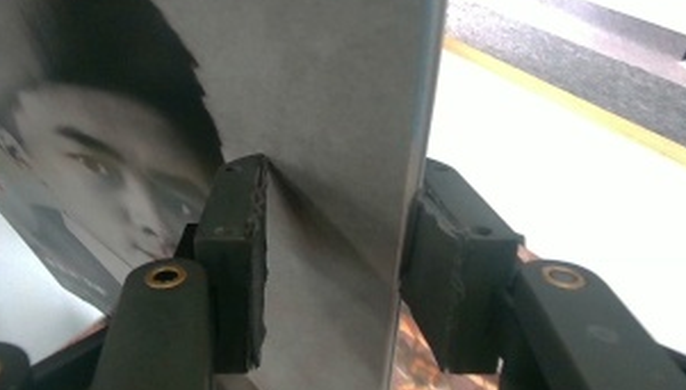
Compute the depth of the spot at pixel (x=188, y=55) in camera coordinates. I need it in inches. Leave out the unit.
3.4
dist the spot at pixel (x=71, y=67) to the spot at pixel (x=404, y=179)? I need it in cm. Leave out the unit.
8.7
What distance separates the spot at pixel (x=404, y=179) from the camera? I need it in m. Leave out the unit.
0.080
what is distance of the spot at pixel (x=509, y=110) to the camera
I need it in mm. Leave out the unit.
427
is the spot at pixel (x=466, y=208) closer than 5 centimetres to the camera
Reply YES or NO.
NO.
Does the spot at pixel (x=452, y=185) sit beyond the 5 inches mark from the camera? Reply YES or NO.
NO.
